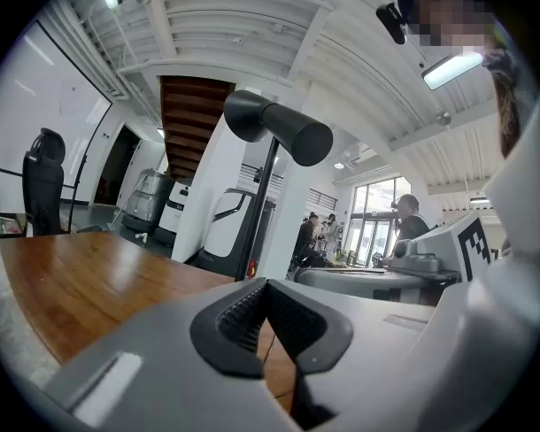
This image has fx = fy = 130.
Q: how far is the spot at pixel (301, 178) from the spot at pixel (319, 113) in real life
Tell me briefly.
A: Somewhere around 0.90 m.
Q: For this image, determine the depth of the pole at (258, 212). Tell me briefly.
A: That's 0.15 m.
